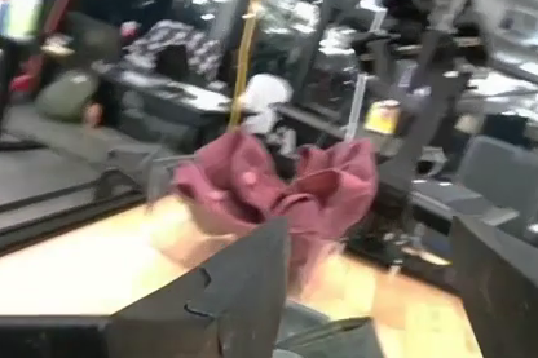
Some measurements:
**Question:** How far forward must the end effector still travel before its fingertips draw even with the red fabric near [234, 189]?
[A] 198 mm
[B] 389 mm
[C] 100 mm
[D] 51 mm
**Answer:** [B]

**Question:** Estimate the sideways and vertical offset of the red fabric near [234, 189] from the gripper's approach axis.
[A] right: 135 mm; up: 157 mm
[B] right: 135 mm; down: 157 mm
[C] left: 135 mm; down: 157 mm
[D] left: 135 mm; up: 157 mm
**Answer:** [C]

